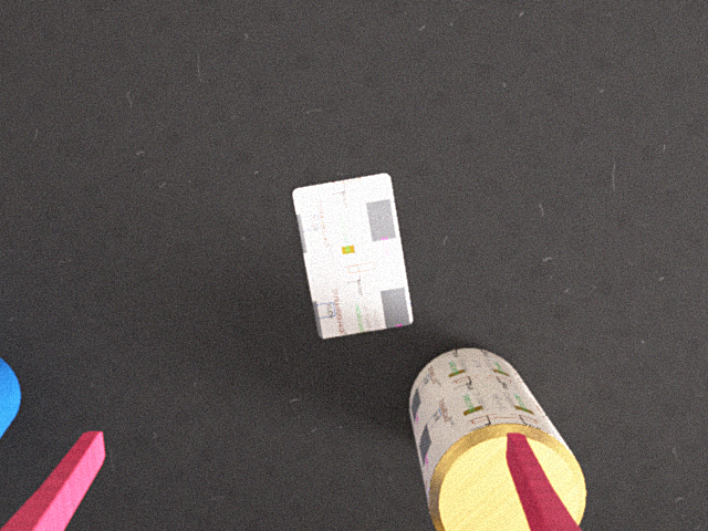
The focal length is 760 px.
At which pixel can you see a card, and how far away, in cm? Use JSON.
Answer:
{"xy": [353, 256], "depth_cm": 42.4}

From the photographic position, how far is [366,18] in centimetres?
40.3

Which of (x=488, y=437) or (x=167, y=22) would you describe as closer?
(x=488, y=437)

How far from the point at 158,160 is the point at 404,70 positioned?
0.468ft

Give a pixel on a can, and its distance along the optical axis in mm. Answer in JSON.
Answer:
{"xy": [472, 443], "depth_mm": 316}

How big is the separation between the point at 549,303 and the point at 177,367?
215mm

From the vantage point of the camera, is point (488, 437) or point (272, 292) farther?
point (272, 292)

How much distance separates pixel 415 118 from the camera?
0.412 meters

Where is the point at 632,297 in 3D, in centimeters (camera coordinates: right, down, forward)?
(15.5, 1.8, 42.9)

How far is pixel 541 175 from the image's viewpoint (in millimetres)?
417

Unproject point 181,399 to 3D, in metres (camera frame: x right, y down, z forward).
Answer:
(-0.100, 0.078, 0.439)

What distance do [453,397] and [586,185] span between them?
0.473ft

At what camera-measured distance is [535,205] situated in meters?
0.420

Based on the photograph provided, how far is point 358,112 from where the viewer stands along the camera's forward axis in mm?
412

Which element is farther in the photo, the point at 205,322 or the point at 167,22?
the point at 205,322

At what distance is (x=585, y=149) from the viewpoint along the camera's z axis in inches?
16.34

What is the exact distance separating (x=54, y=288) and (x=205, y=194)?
0.102 meters

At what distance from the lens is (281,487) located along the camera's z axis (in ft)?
1.471

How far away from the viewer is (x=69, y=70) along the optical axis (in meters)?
0.408
